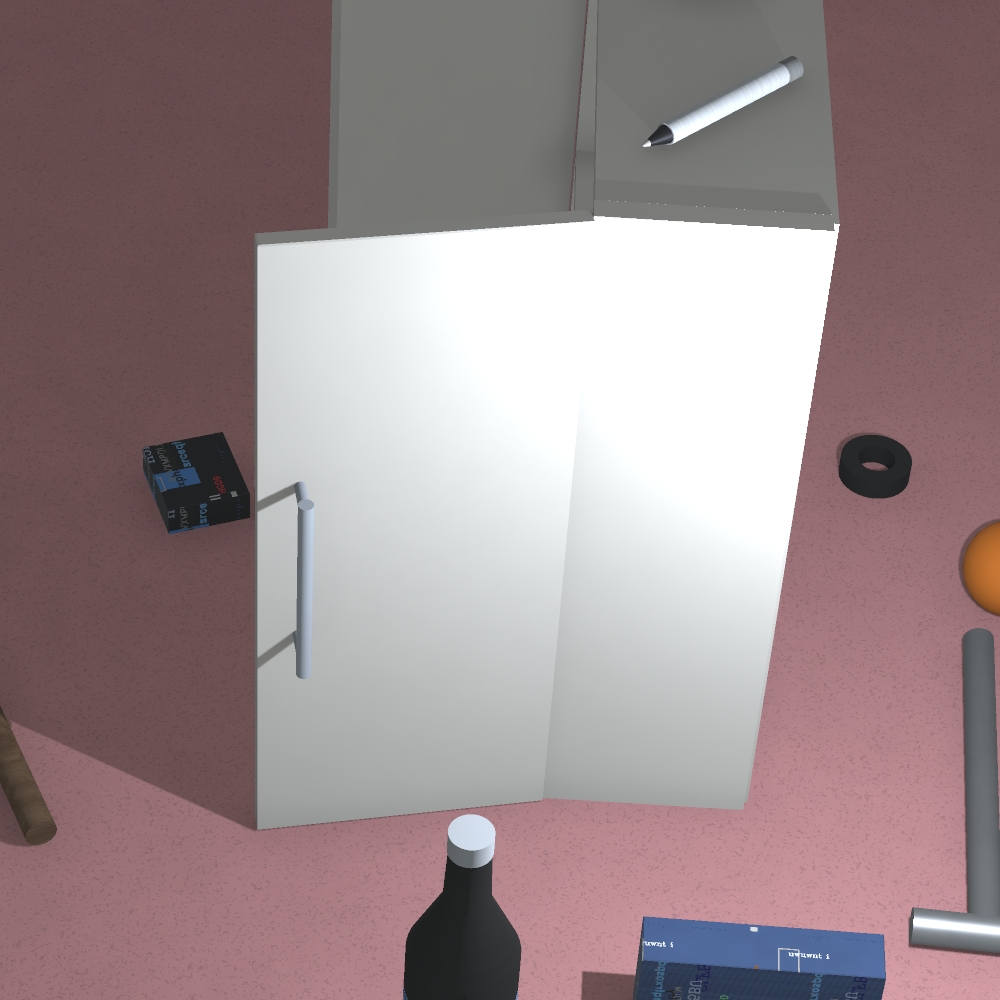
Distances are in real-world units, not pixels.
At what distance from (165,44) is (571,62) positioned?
752 millimetres

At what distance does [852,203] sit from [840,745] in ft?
2.321

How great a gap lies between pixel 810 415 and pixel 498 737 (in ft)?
1.815

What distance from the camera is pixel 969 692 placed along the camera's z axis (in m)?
2.459

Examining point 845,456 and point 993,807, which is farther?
point 845,456

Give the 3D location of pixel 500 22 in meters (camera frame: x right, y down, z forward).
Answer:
(0.000, -0.367, 2.390)

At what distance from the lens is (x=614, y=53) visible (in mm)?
2139

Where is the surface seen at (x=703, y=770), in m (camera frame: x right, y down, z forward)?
(0.154, 0.205, 2.354)

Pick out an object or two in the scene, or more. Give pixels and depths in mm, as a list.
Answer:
- bottle [464,928]: 1988 mm
- box [196,482]: 2580 mm

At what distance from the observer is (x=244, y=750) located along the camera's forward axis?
2401 mm

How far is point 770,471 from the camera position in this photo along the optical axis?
2146mm

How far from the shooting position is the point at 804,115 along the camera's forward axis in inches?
82.57

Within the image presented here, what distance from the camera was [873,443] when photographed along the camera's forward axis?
2.676 meters

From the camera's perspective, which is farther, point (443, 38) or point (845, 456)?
point (845, 456)

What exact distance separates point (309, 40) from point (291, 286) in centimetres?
116.8

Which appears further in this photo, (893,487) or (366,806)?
(893,487)

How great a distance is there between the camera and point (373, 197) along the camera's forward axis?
243.4cm

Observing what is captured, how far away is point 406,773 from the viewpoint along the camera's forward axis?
2326 mm
